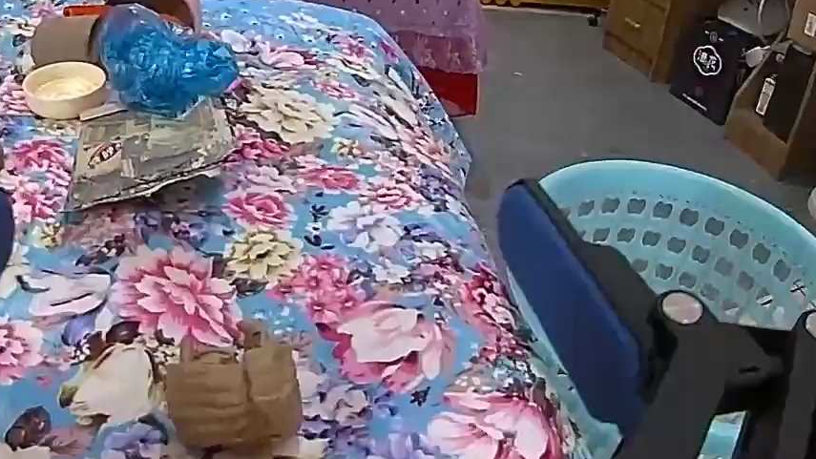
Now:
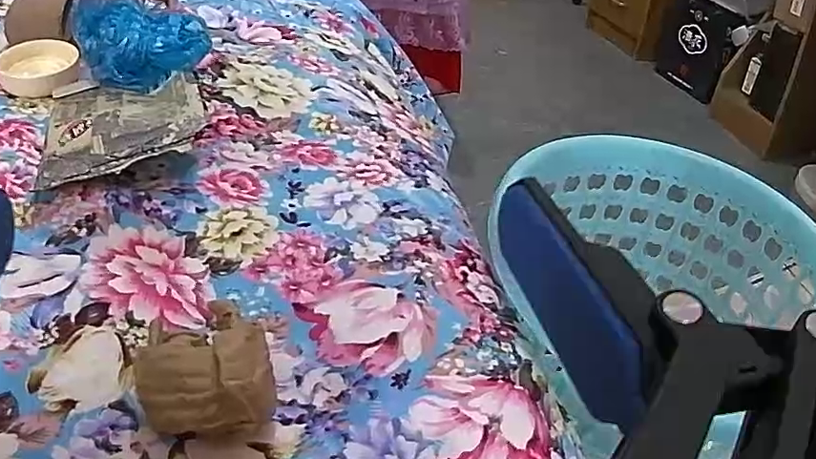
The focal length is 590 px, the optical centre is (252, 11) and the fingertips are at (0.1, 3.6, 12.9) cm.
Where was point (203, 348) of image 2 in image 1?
[232, 366]
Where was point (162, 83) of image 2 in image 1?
[190, 108]
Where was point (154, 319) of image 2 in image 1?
[182, 337]
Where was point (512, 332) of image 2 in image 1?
[526, 351]
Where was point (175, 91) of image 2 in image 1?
[202, 116]
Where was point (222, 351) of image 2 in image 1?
[251, 368]
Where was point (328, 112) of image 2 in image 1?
[350, 137]
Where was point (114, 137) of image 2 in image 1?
[143, 161]
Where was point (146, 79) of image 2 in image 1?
[174, 104]
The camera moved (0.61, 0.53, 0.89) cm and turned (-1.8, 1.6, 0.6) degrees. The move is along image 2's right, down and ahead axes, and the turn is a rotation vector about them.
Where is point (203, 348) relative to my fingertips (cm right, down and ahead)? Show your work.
Same point in image 1: (232, 366)
Lens distortion: too large to triangulate
Depth by eye ≈ 17.1 cm
Right of the camera ≈ -1.6 cm
Down from the camera ≈ 11.1 cm
Offset = (right, down, depth) − fingertips = (-1.6, 11.1, 17.1) − (0.1, 3.6, 12.9) = (-1.7, 7.5, 4.2) cm
Would the fingertips close on that exact spot? no
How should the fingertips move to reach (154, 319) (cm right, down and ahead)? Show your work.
Same point in image 1: (182, 337)
Lens distortion: too large to triangulate
Depth by eye ≈ 20.4 cm
Right of the camera ≈ -3.8 cm
Down from the camera ≈ 11.9 cm
Offset = (right, down, depth) − fingertips = (-3.8, 11.9, 20.4) − (0.1, 3.6, 12.9) = (-3.9, 8.3, 7.5) cm
Would the fingertips close on that exact spot? no
